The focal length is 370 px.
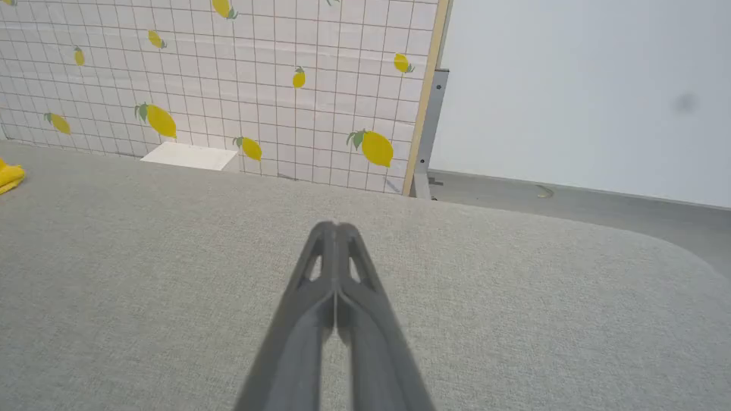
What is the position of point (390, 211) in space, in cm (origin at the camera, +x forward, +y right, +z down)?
(43.5, 2.9, 0.6)

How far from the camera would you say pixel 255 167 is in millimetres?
1004

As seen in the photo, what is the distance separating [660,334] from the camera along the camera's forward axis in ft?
1.088

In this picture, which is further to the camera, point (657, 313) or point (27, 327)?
point (657, 313)

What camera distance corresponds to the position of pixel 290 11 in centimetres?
79.9

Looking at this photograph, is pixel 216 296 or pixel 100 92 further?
pixel 100 92

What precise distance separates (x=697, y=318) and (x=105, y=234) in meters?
0.547

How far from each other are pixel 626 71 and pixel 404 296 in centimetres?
98.7

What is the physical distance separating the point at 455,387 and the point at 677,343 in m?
0.207

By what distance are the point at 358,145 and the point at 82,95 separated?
783mm

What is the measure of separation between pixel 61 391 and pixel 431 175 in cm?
110.4

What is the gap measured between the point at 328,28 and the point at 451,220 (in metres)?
0.584

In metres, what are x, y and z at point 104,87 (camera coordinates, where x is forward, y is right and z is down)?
(0.923, -0.704, -0.320)

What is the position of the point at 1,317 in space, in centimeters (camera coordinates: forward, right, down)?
(24.0, -26.6, 8.3)

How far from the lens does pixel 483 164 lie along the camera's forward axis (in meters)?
1.152

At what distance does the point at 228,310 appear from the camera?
277 mm

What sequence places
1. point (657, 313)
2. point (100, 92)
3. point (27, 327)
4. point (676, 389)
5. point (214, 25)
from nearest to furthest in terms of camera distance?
point (27, 327) < point (676, 389) < point (657, 313) < point (214, 25) < point (100, 92)

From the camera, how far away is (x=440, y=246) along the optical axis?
38.5 centimetres

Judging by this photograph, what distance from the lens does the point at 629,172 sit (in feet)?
3.695

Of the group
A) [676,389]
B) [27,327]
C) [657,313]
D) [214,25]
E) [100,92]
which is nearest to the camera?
[27,327]

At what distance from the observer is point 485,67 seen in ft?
3.285

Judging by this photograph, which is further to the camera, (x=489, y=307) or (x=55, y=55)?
(x=55, y=55)

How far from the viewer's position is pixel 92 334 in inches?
9.56
